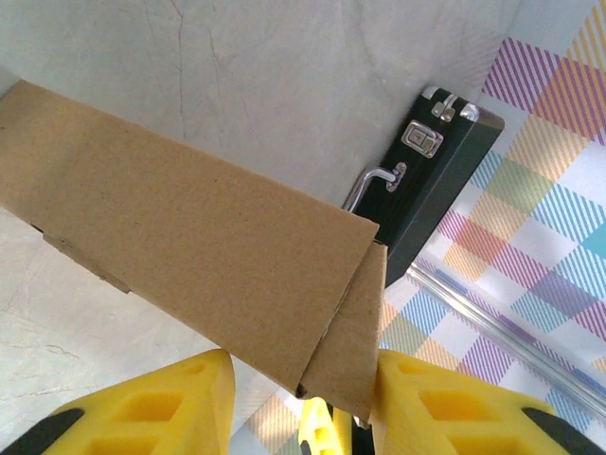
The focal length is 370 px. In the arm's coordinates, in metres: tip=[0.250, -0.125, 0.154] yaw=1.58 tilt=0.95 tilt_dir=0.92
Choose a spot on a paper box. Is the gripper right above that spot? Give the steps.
Paper box: at (189, 237)
Where the gripper would land: (37, 127)
Error right in the image ≈ 0.003 m
Error up in the image ≈ 0.016 m, ignoring height (the point only appears below the landing spot because of the viewpoint)
Image right, in the arm's axes = (cos(yaw), sin(yaw)) = (cos(1.58), sin(1.58)) = (-0.009, 1.000)
Image up, in the arm's axes = (-sin(yaw), cos(yaw)) = (-1.000, -0.009)
Move = error right * image right + error up * image up = 0.003 * (-0.009, 1.000) + 0.016 * (-1.000, -0.009) = (-0.016, 0.003) m
New position = tip + move = (0.250, -0.125) + (-0.016, 0.003) = (0.234, -0.122) m
Length of the move = sqrt((-0.016)^2 + 0.003^2) = 0.016 m
Lined up (within 0.02 m)? 0.016 < 0.02, so yes
